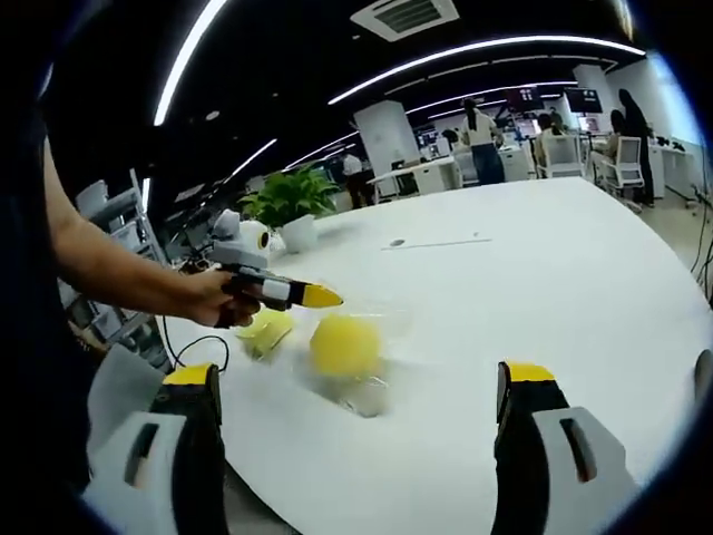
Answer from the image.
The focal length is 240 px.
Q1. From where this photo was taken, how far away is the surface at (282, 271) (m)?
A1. 0.772 m

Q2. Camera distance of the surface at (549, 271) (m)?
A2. 0.286 m

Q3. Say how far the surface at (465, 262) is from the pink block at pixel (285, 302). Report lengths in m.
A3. I don't see a pink block.

